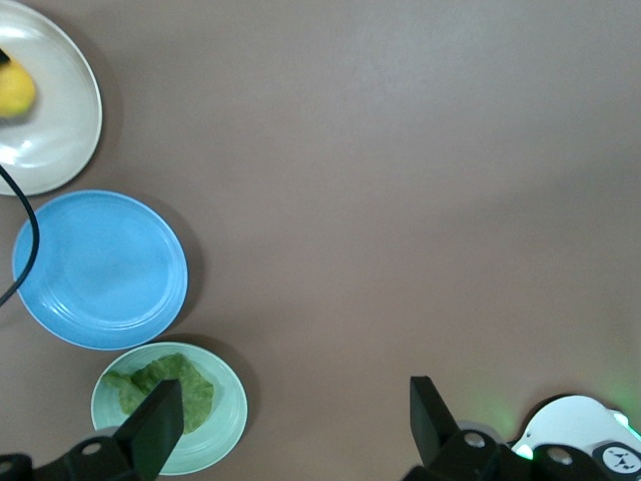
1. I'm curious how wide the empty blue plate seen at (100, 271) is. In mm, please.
That'd be about 178 millimeters.
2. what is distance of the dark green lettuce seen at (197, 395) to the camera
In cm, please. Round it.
Looks like 51 centimeters.
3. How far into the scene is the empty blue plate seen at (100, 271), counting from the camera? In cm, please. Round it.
It's 47 centimeters away.
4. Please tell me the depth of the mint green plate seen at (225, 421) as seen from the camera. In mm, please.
Estimated at 532 millimeters.
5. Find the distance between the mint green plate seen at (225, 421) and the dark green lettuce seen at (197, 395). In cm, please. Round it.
It comes to 6 centimeters.
